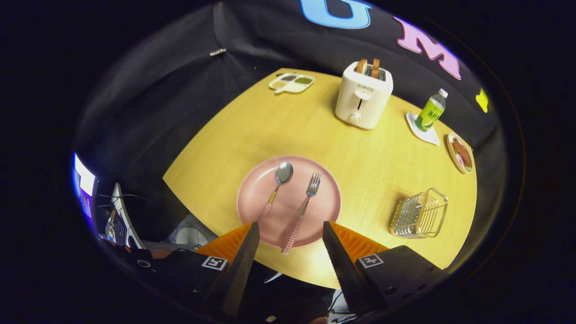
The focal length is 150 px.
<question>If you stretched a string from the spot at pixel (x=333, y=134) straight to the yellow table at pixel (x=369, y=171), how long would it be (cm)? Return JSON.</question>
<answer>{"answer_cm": 14.9}</answer>
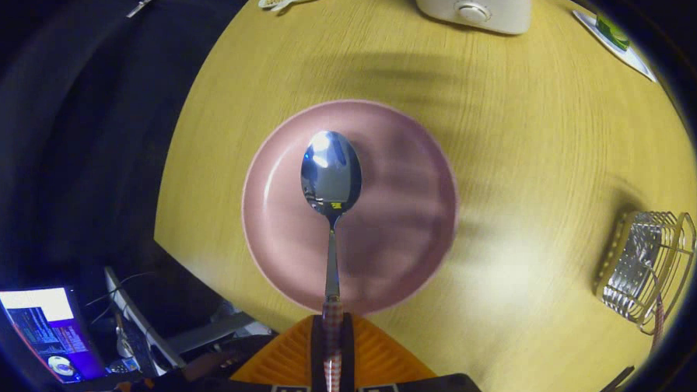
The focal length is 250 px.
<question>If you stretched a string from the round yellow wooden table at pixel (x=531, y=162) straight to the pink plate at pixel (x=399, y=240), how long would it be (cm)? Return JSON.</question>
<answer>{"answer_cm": 14.9}</answer>
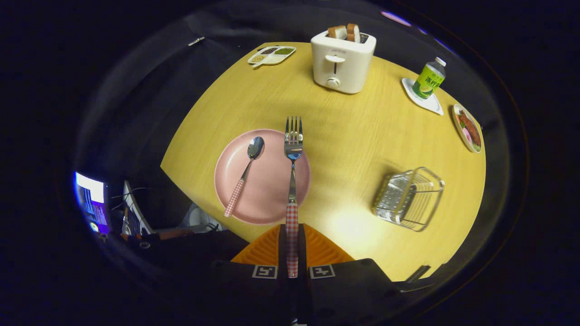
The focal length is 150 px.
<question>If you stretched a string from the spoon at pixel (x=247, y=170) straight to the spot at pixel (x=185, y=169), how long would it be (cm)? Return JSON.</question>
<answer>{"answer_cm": 23.5}</answer>
